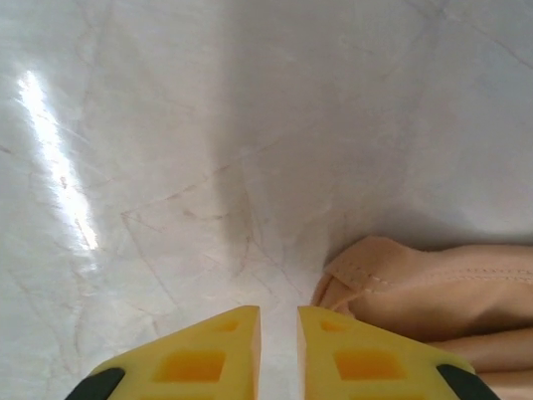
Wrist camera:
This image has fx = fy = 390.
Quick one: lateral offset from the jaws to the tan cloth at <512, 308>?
0.073 metres to the right
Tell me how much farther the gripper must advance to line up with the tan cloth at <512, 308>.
~0.022 metres
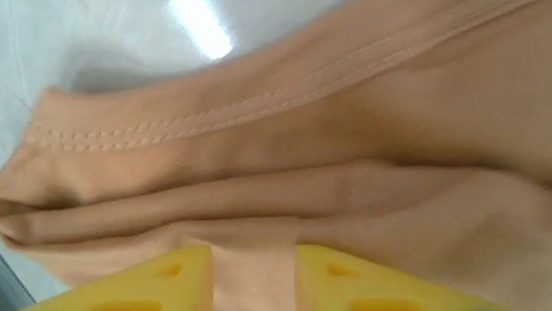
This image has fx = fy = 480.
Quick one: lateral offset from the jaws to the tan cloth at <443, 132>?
0.036 metres to the right
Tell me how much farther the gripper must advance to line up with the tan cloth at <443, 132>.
~0.009 metres
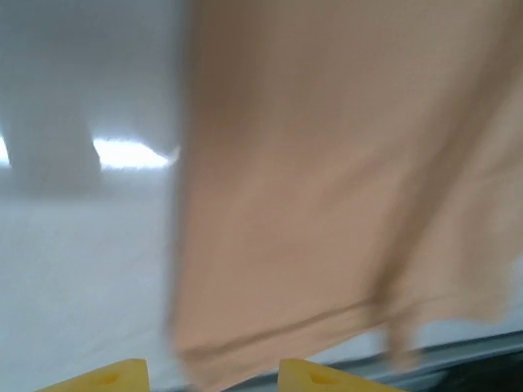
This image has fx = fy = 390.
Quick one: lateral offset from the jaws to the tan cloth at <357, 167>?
0.054 metres to the right
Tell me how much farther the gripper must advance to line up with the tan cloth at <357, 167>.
~0.071 metres
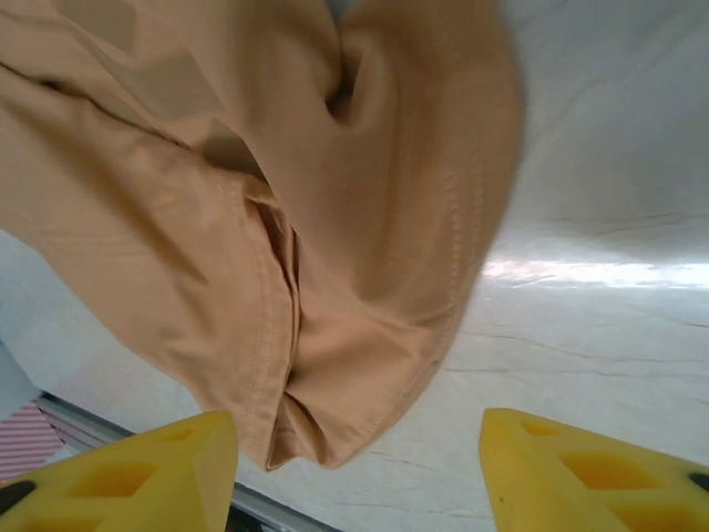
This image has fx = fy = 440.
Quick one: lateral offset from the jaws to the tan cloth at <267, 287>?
0.037 metres to the left
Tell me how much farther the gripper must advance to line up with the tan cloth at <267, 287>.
~0.098 metres
